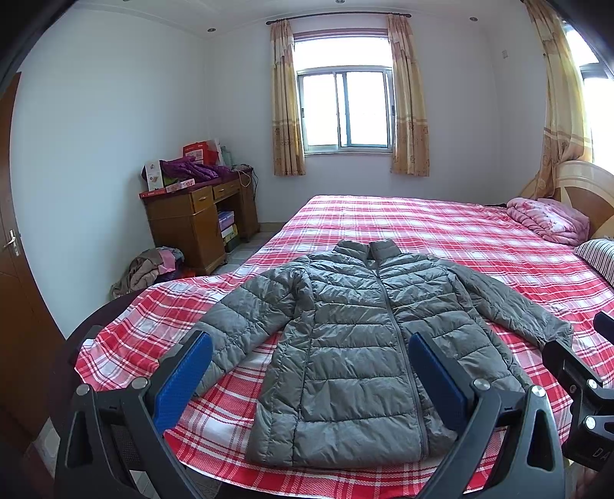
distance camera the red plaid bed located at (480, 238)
83.9 cm
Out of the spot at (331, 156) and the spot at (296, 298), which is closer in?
the spot at (296, 298)
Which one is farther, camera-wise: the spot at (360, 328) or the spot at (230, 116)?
the spot at (230, 116)
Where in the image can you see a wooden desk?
(196, 219)
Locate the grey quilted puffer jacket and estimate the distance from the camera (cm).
(357, 346), 39.9 cm
